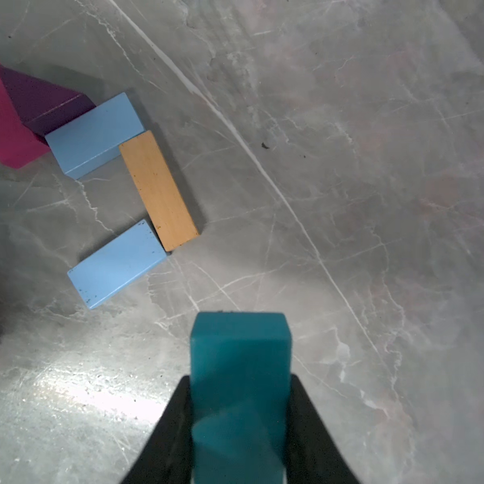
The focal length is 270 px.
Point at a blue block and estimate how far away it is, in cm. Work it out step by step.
Position in the image: (83, 143)
Opposite edges: (56, 159), (137, 115)
Size in pixels = √((137 - 56)² + (159 - 115)²) = 92 px
True size ≈ 6.1 cm
Depth = focal length · true size / size in pixels = 270 · 6.1 / 92 = 17.9 cm
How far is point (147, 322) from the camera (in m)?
0.195
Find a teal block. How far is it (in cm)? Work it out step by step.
Position in the image: (239, 343)
Opposite edges: (191, 398), (288, 398)
Size in pixels = 288 - 191 = 97 px
True size ≈ 2.8 cm
Depth = focal length · true size / size in pixels = 270 · 2.8 / 97 = 7.8 cm
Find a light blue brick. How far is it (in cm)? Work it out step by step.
Position in the image: (134, 253)
Opposite edges: (78, 291), (156, 237)
Size in pixels = √((156 - 78)² + (291 - 237)²) = 95 px
True size ≈ 6.1 cm
Depth = focal length · true size / size in pixels = 270 · 6.1 / 95 = 17.3 cm
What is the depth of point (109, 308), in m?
0.194
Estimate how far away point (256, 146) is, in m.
0.203
